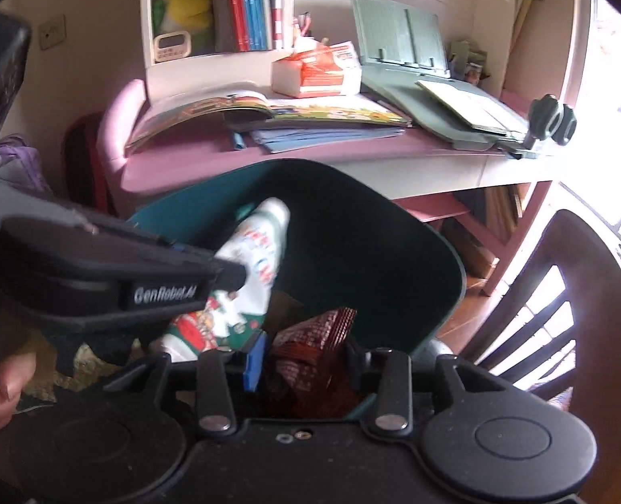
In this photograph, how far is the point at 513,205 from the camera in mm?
954

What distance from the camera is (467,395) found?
0.061 meters

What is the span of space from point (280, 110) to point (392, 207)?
0.673ft

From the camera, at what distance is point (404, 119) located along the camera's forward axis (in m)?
0.387

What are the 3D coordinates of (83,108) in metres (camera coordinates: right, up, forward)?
(-0.595, 0.392, 0.555)

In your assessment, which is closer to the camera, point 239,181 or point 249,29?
point 239,181

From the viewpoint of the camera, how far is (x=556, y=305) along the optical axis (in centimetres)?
25.3

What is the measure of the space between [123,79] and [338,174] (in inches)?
27.20

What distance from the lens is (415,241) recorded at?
0.803 ft

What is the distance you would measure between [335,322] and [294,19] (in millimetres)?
648

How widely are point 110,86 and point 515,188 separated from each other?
1352mm

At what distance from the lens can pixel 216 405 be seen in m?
0.060

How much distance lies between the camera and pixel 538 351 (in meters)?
0.247

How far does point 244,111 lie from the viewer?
0.335 metres

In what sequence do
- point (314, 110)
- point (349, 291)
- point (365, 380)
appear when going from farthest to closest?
point (314, 110)
point (349, 291)
point (365, 380)

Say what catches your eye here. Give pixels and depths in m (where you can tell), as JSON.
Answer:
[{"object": "dark wooden chair", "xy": [571, 283]}, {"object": "crumpled brown-red wrapper", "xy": [310, 347], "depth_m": 0.118}, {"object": "white wrapper", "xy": [258, 251]}]

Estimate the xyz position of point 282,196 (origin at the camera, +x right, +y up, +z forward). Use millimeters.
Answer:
(-29, 59, 312)

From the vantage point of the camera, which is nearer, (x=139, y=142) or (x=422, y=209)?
(x=139, y=142)
